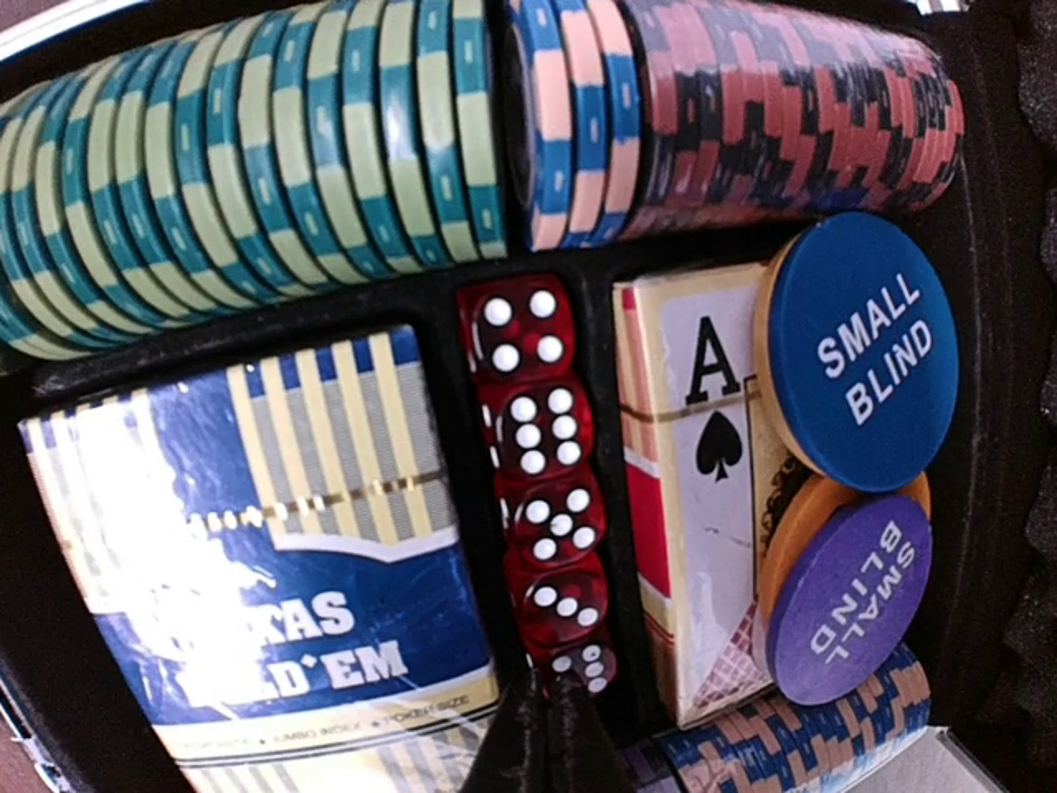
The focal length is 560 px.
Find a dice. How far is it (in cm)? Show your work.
Position in the image: (519, 331)
Edges: (463, 337), (574, 323)
Size in the image = √((574 - 463)² + (337 - 323)²) = 112 px
Physical size ≈ 1.7 cm
Distance from the camera = focal length × physical size / size in the image = 560 × 1.7 / 112 = 8.5 cm
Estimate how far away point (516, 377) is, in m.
0.09
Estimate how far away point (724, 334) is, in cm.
8.7
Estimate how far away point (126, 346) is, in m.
0.07
